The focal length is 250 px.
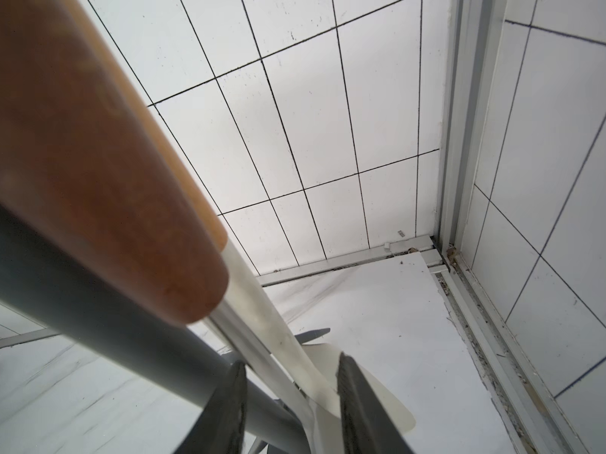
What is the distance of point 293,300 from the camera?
0.41m

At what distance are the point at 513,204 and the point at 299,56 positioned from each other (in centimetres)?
26.2

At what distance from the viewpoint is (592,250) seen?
7.92 inches

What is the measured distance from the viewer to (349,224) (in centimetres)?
40.4

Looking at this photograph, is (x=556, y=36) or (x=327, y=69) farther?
(x=327, y=69)

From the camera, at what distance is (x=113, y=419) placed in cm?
35.4

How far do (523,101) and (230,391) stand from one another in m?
0.30

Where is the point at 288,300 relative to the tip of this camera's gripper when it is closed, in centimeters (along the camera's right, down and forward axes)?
(-2.1, 6.0, 31.2)

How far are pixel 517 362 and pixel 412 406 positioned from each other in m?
0.15

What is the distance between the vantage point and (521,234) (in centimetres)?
27.3

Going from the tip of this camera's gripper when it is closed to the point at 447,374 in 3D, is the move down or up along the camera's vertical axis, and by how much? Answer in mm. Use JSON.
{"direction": "down", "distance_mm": 101}

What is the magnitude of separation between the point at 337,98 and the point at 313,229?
0.18 m

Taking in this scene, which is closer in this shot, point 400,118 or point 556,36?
point 556,36

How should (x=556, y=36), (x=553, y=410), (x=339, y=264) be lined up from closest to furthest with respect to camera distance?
1. (x=556, y=36)
2. (x=553, y=410)
3. (x=339, y=264)

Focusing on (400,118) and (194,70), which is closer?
(194,70)

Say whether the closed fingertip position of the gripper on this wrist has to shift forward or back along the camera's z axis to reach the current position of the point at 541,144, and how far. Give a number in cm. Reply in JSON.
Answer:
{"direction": "forward", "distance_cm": 12.6}

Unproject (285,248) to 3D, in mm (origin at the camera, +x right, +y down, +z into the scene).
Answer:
(-31, 35, 431)

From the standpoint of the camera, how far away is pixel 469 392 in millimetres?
272

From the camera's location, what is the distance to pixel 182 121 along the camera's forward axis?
0.947 feet

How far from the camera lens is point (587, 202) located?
7.69 inches

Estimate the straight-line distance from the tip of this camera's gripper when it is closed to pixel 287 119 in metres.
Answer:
0.26

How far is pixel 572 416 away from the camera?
26.6 centimetres

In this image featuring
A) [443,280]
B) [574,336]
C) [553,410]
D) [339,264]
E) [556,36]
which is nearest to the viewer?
[556,36]

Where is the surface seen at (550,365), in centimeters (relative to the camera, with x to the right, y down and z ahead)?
(25.9, 13.6, 27.9)

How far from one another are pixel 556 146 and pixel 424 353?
0.23 metres

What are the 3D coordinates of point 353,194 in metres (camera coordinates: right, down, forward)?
(0.071, -0.044, 0.368)

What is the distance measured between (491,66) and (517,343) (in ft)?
0.98
